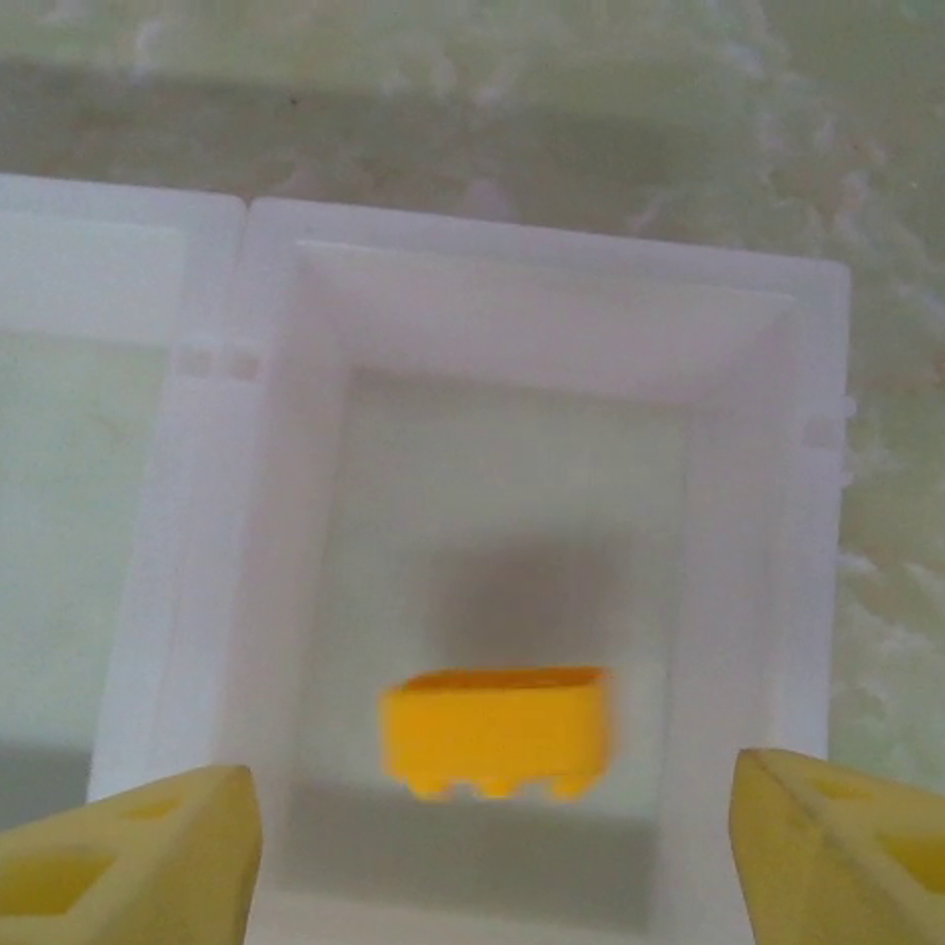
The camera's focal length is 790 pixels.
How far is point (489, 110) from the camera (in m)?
0.247
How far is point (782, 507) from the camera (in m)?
0.150
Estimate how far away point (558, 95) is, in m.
0.247
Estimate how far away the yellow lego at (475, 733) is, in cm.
17.9
